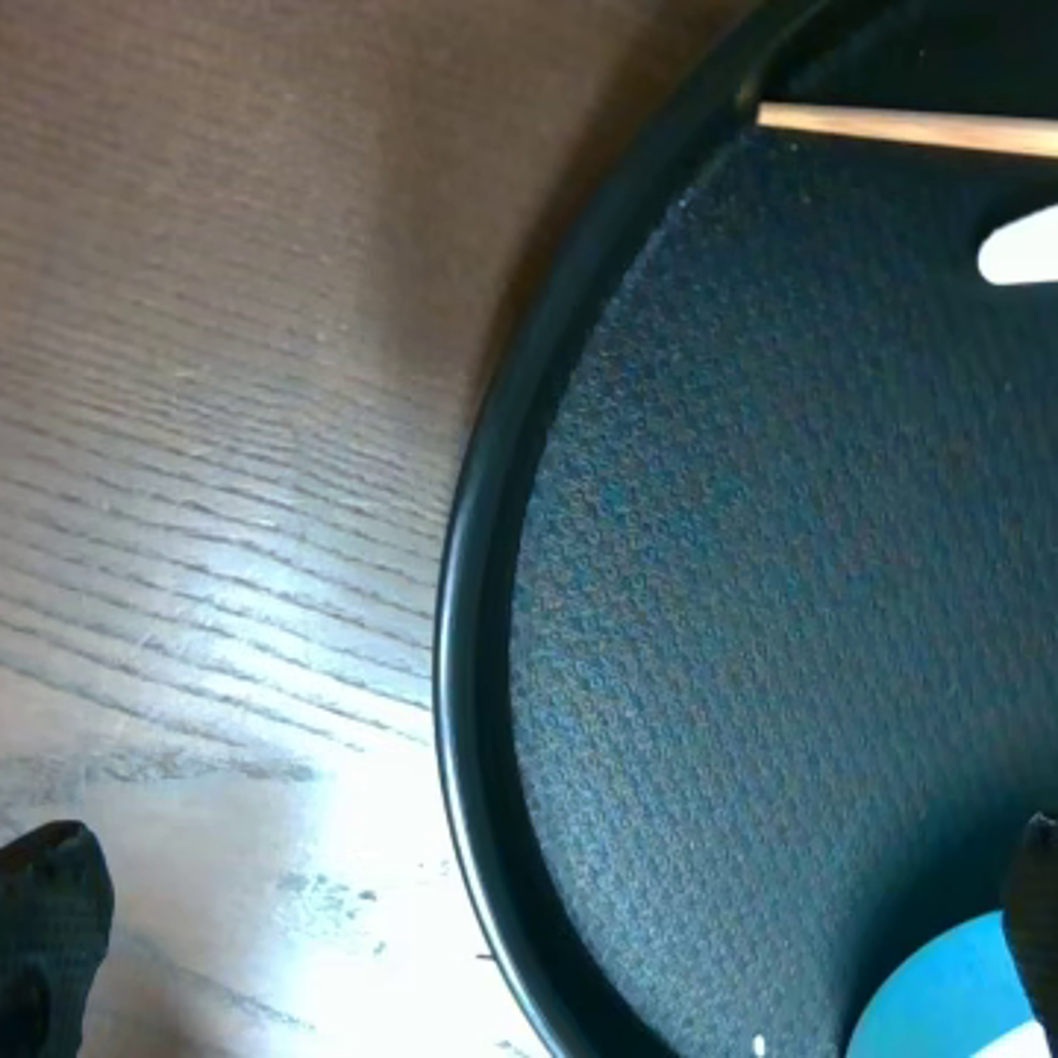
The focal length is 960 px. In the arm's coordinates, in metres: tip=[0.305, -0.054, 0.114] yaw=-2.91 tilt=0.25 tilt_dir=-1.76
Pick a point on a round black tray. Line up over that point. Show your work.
Round black tray: at (803, 656)
Spot straight below the gripper: (500, 567)
Offset right in the picture ≈ 0.072 m
Offset up in the picture ≈ -0.024 m
Picture right, in the arm's axes = (cos(yaw), sin(yaw)) = (cos(-2.91), sin(-2.91)) = (-0.973, -0.230)
Picture up, in the arm's axes = (-sin(yaw), cos(yaw)) = (0.230, -0.973)
Move = offset right * picture right + offset up * picture up = 0.072 * (-0.973, -0.230) + (-0.024) * (0.230, -0.973) = (-0.076, 0.007) m
New position = tip + move = (0.305, -0.054) + (-0.076, 0.007) = (0.229, -0.047) m
Length of the move = sqrt((-0.076)^2 + 0.007^2) = 0.076 m
Lined up before moving (within 0.02 m)? 0.076 >= 0.02, so no
